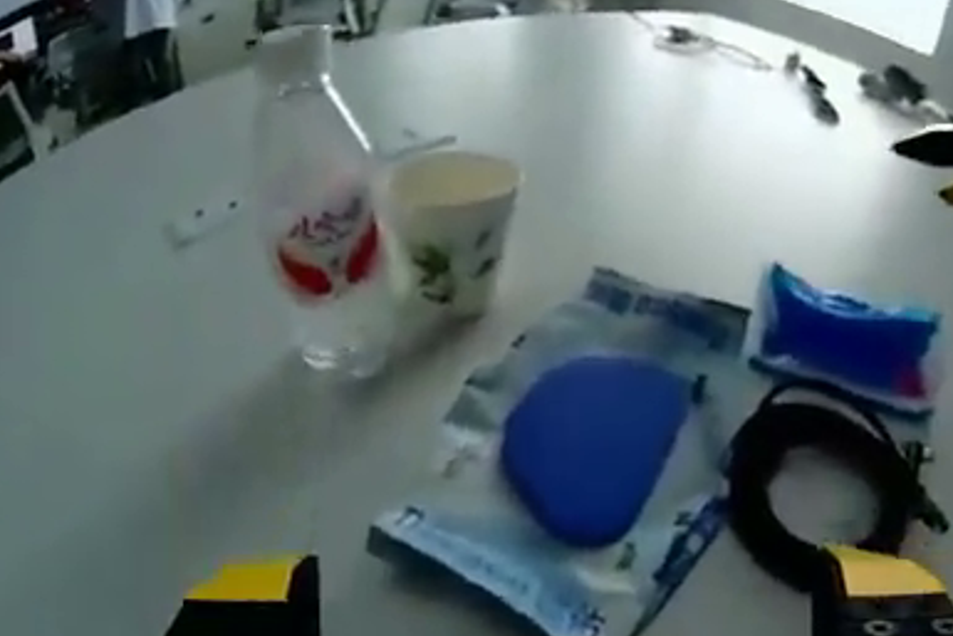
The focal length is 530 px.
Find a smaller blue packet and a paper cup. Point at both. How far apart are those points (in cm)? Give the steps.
Smaller blue packet: pixel (872, 347), depth ≈ 28.7 cm
Paper cup: pixel (464, 186), depth ≈ 29.0 cm
Gap in the image plane ≈ 26.9 cm
Depth gap = 29.0 - 28.7 = 0.3 cm
Distance = sqrt(gap in the image plane^2 + depth gap^2) = sqrt(26.9^2 + 0.3^2) = 26.9 cm
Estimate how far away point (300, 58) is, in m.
0.160
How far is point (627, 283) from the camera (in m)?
0.313
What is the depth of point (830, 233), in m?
0.433
